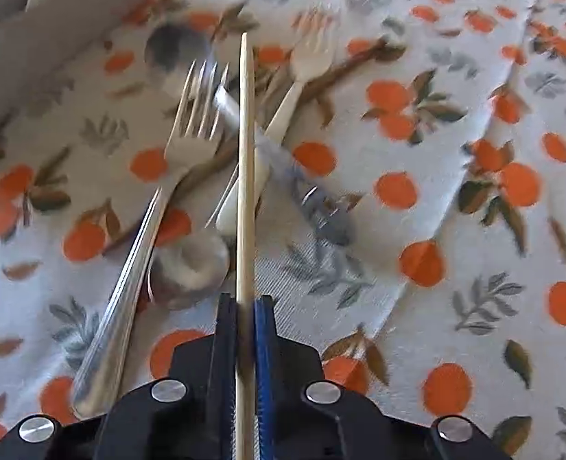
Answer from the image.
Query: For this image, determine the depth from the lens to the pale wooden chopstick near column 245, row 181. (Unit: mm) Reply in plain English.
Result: Relative to the camera, the pale wooden chopstick near column 245, row 181 sits at a depth of 154 millimetres.
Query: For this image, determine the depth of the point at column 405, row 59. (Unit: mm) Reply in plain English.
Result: Relative to the camera, the point at column 405, row 59 sits at a depth of 238 millimetres.
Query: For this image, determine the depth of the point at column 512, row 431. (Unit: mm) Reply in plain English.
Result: Relative to the camera, the point at column 512, row 431 sits at a depth of 135 millimetres.
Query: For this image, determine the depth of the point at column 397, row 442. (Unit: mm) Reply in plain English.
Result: Relative to the camera, the point at column 397, row 442 sits at a depth of 73 millimetres.
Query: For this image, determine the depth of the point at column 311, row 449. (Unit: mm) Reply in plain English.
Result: Relative to the camera, the point at column 311, row 449 sits at a depth of 72 millimetres.
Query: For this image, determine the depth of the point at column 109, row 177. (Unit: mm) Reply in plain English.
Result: Relative to the camera, the point at column 109, row 177 sits at a depth of 199 millimetres.
